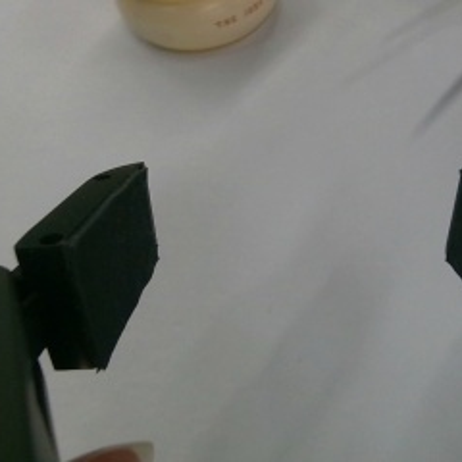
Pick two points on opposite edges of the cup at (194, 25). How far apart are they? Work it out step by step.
True size ≈ 7.6 cm
Edges: (128, 25), (258, 25)
Size in the image = 258 − 128 = 130 px
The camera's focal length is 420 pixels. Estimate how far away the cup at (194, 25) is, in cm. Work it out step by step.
Depth = focal length × true size / size in the image = 420 × 7.6 / 130 = 24.6 cm
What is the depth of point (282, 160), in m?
0.21
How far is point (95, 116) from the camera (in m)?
0.23
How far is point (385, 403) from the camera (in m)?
0.16
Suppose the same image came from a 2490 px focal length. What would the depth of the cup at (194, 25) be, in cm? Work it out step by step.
Depth = focal length × true size / size in the image = 2490 × 7.6 / 130 = 145.6 cm
